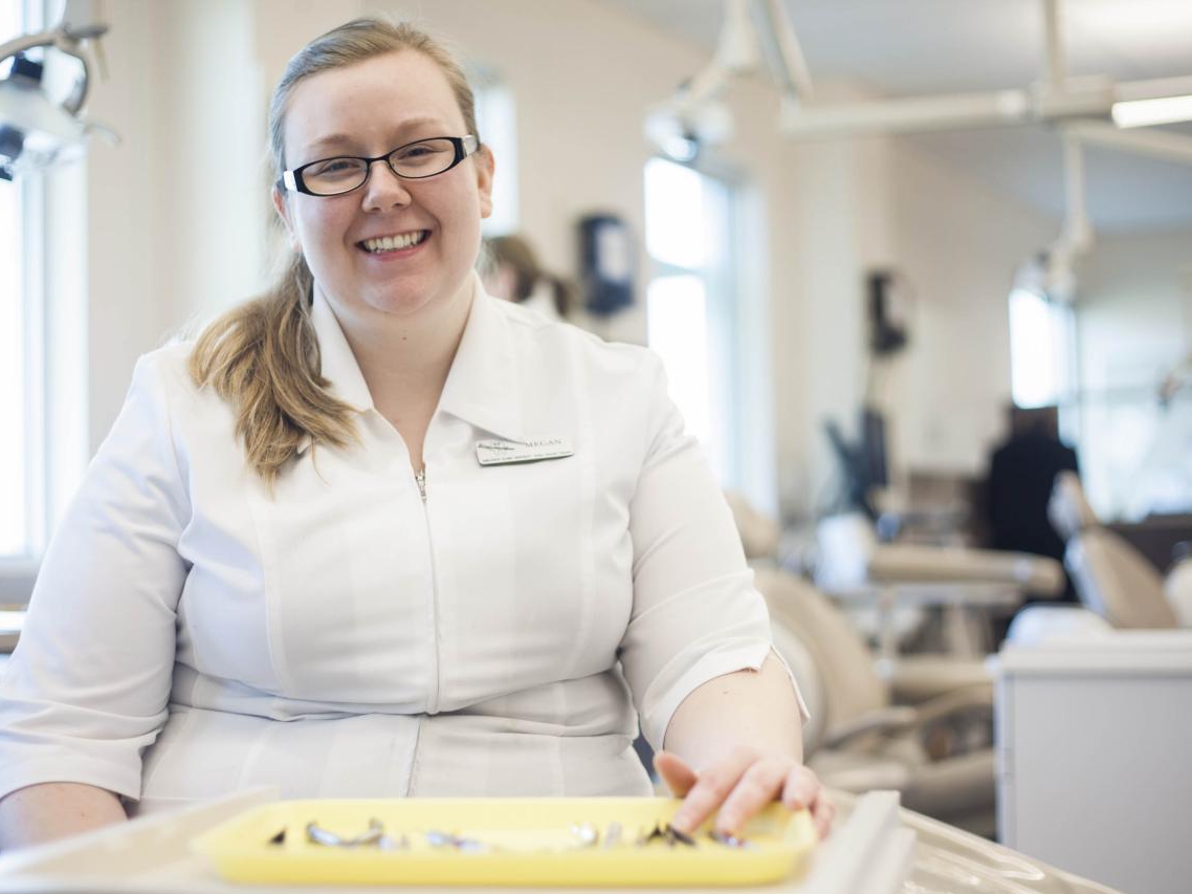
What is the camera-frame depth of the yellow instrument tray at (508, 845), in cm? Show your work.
Edges: (197, 841), (819, 841)
Real span parallel to the image plane ≈ 27.3 cm
Span in pixels = 819 - 197 = 622 px
Focal length ≈ 1380 px
Depth = focal length * real span / span in pixels = 1380 * 27.3 / 622 = 60.6 cm
